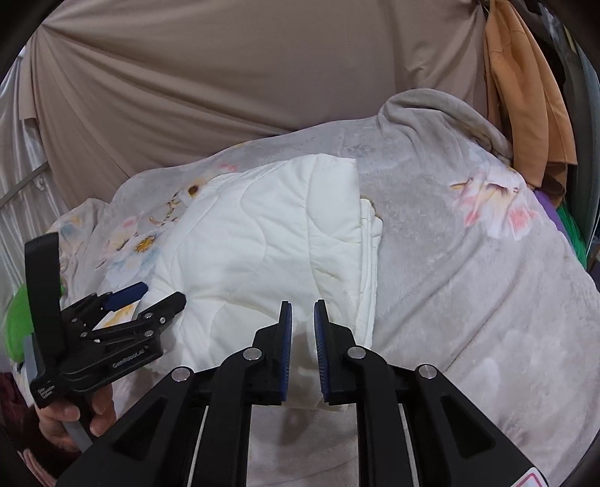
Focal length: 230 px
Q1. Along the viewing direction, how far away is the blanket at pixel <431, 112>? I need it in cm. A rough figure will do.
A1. 43 cm

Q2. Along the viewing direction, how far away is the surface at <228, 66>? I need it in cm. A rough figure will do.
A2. 42 cm

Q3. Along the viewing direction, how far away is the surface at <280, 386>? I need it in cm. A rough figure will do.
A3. 7 cm

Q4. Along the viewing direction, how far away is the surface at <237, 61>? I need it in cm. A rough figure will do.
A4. 41 cm

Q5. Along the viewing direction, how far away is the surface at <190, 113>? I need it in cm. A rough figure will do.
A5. 50 cm

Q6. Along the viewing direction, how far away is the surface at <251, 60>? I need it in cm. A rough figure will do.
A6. 42 cm

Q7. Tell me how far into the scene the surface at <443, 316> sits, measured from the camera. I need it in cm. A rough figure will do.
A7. 21 cm

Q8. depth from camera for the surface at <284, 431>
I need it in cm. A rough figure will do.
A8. 17 cm

